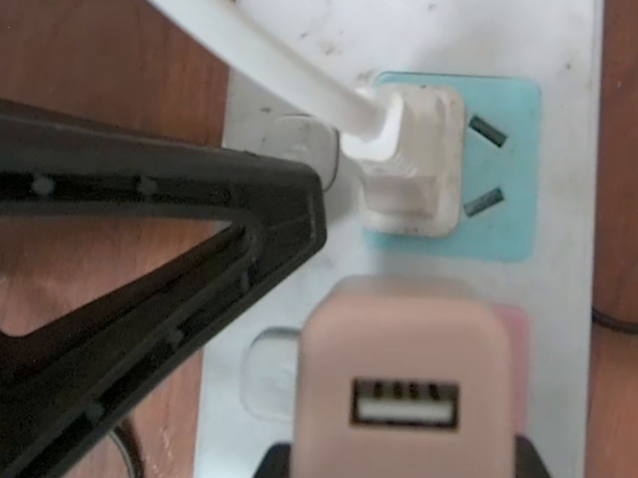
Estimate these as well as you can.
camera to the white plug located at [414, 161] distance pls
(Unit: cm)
approximately 10.1cm

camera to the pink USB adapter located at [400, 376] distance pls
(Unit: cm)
approximately 7.4cm

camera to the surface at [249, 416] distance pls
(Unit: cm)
approximately 13.8cm

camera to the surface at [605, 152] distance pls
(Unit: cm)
approximately 14.3cm

